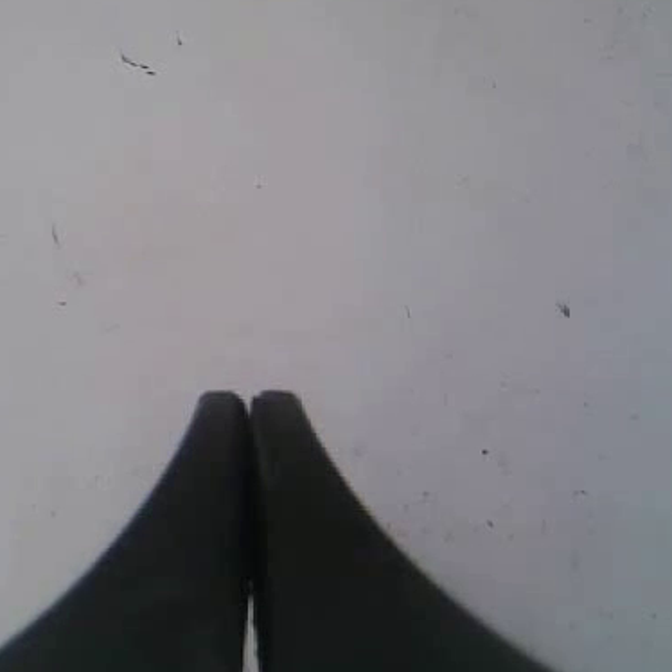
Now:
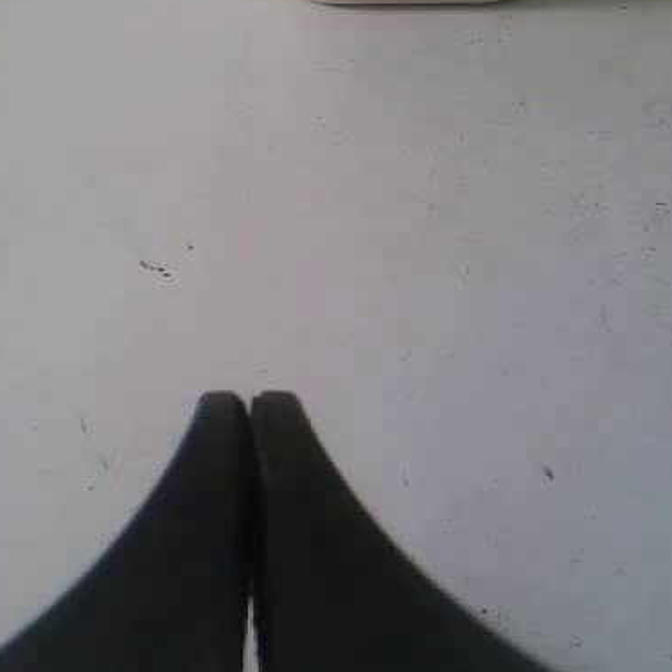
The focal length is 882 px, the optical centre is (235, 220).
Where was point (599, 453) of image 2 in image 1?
[623, 294]
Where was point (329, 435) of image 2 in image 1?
[327, 264]
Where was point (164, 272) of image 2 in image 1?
[147, 73]
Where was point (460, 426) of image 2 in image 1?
[473, 260]
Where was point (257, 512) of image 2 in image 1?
on the gripper
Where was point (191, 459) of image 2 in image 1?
on the gripper
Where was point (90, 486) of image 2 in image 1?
[61, 308]
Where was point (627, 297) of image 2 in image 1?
[669, 123]
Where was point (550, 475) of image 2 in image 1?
[568, 315]
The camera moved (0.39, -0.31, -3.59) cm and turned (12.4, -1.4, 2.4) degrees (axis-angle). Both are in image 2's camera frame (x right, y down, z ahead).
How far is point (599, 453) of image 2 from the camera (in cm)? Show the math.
Same point in image 1: (623, 294)
Lens distortion: small
Corrected for the turn = (623, 294) rotated by (-12.4, 1.4, -2.4) degrees = (673, 477)
Shift in x = 673 - 599 = 74 px
Pixels from centre = 673 - 235 = 438 px
Depth = (focal length * move right - pixels from centre * move ahead) / shift = (882 * 0.39 - 438 * (-3.59)) / 74 = (343.98 - (-1572.42)) / 74 = 1916.4 / 74 = 25.9 cm
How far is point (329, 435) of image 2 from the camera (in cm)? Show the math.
Same point in image 1: (327, 264)
Lens distortion: small
Corrected for the turn = (327, 264) rotated by (-12.4, 1.4, -2.4) degrees = (358, 456)
Shift in x = 358 - 329 = 29 px
Pixels from centre = 358 - 235 = 123 px
Depth = (focal length * move right - pixels from centre * move ahead) / shift = (882 * 0.39 - 123 * (-3.59)) / 29 = (343.98 - (-441.57)) / 29 = 785.55 / 29 = 27.1 cm
